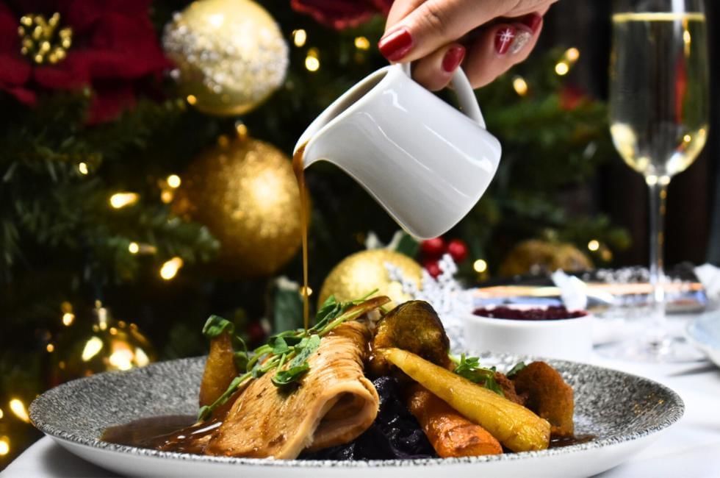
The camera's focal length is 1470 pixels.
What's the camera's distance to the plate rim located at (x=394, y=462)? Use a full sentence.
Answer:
The distance from the camera to the plate rim located at (x=394, y=462) is 52.2 centimetres.
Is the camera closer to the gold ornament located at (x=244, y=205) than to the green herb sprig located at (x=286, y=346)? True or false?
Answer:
False
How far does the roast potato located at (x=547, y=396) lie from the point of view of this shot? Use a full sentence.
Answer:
The roast potato located at (x=547, y=396) is at a depth of 62.3 centimetres.
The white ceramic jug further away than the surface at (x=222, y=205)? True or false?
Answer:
False
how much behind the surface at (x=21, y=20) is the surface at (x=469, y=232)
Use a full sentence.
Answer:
From the viewpoint, the surface at (x=469, y=232) is farther than the surface at (x=21, y=20) by approximately 32.8 centimetres.
